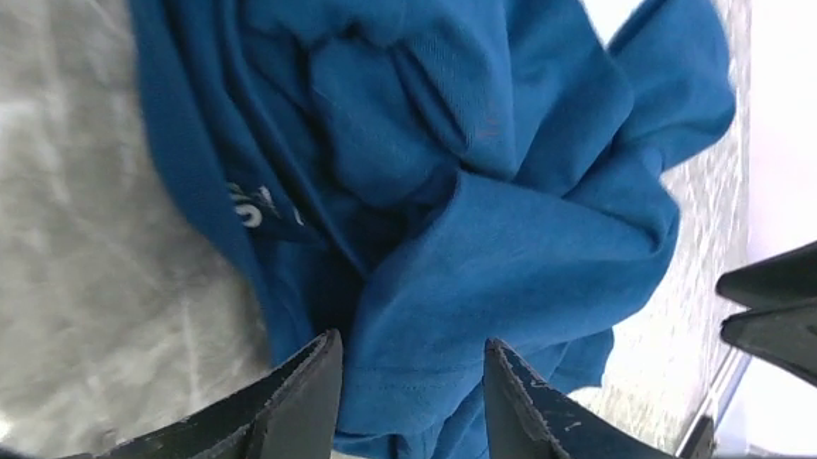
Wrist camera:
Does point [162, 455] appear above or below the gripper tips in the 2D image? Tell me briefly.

Point [162, 455] appears below the gripper tips in the 2D image.

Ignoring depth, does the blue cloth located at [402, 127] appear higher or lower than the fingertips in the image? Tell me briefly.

The blue cloth located at [402, 127] is higher in the image.

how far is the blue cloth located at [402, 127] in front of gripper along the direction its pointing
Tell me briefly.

62 mm along the approach axis.

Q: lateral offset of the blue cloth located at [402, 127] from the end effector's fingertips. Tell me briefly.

Approximately 4 mm to the left.

